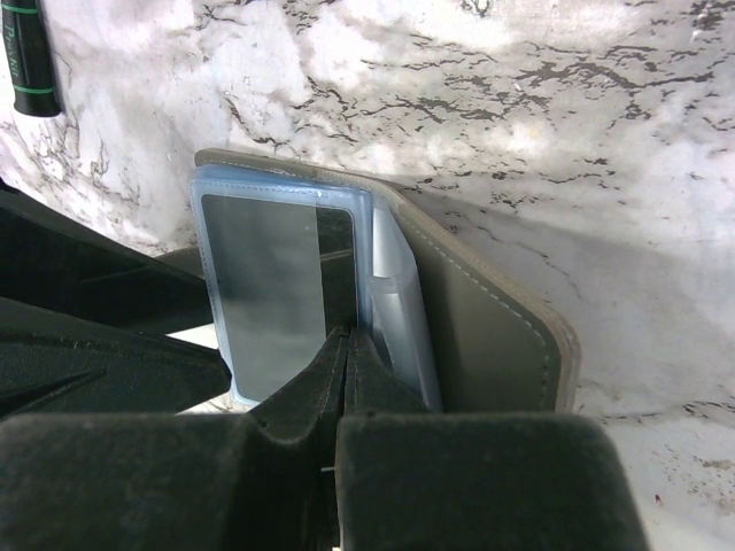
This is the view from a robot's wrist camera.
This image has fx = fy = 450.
Side offset from my fingertips to the screwdriver seen at column 24, row 33, in cm? Return JSON. Positive means right.
Answer:
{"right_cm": -15.4}
What forward distance along the gripper's axis separates the fingertips from the screwdriver seen at column 24, row 33, in cm? Return JSON.
Answer:
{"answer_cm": 14.0}
